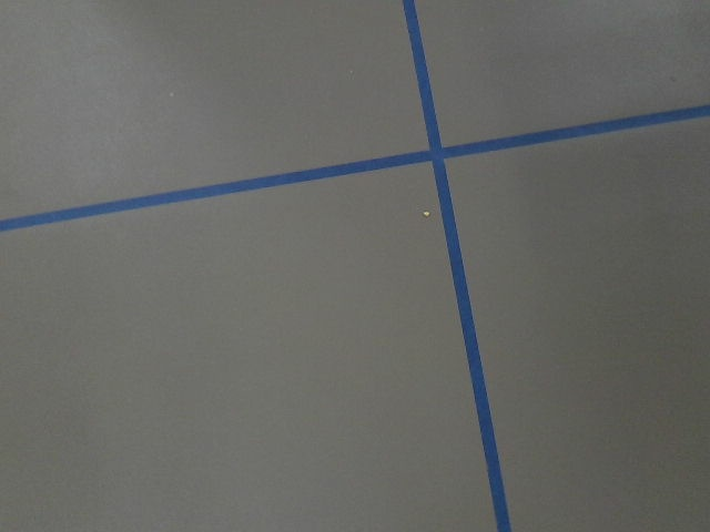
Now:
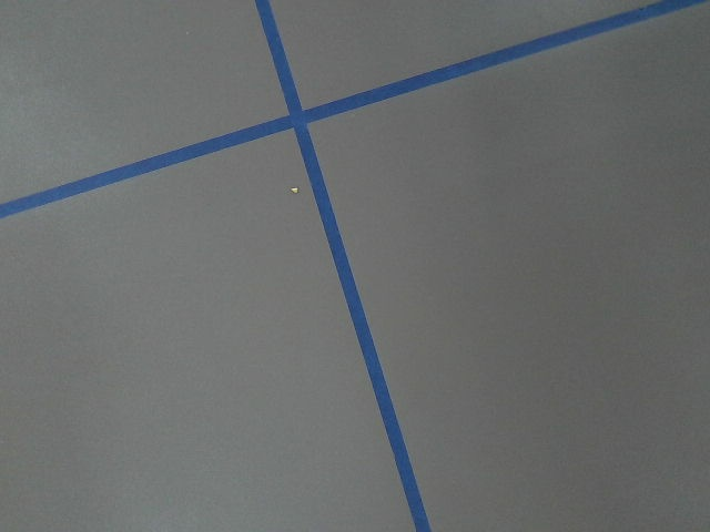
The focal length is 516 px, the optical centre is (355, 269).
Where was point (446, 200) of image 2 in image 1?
[562, 241]
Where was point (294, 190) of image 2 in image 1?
[426, 214]
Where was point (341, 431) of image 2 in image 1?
[441, 438]
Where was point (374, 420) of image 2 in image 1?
[473, 433]
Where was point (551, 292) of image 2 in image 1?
[652, 337]
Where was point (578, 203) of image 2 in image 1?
[684, 260]
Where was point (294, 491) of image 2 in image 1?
[390, 488]
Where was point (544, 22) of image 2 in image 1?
[665, 99]
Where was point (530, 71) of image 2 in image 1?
[649, 139]
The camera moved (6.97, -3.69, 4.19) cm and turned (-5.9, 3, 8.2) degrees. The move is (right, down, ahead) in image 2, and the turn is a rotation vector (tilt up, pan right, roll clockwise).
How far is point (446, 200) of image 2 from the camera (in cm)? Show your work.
Same point in image 1: (562, 241)
Lens distortion: small
Without the rotation = (562, 241) rotated by (5.9, -3, -8.2) degrees = (524, 161)
Shift in x = 524 - 446 = 78 px
Pixels from centre = 524 - 355 = 169 px
Depth = (focal length * move right - pixels from centre * move ahead) / shift = (516 * 6.97 - 169 * 4.19) / 78 = (3596.52 - 708.11) / 78 = 2888.41 / 78 = 37.0 cm
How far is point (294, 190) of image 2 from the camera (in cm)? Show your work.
Same point in image 1: (426, 214)
Lens distortion: small
Without the rotation = (426, 214) rotated by (5.9, -3, -8.2) degrees = (387, 152)
Shift in x = 387 - 294 = 93 px
Pixels from centre = 387 - 355 = 32 px
Depth = (focal length * move right - pixels from centre * move ahead) / shift = (516 * 6.97 - 32 * 4.19) / 93 = (3596.52 - 134.08) / 93 = 3462.44 / 93 = 37.2 cm
